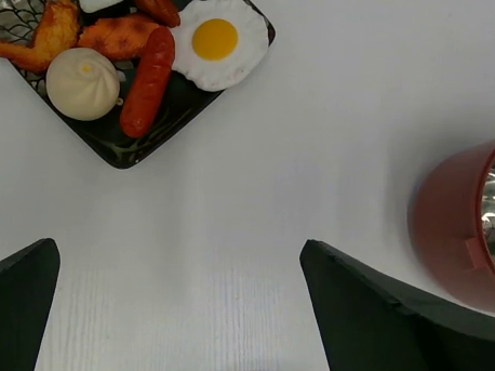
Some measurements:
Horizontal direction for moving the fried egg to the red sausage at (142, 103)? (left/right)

left

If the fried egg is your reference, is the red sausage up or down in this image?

down

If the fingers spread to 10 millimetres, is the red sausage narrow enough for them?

No

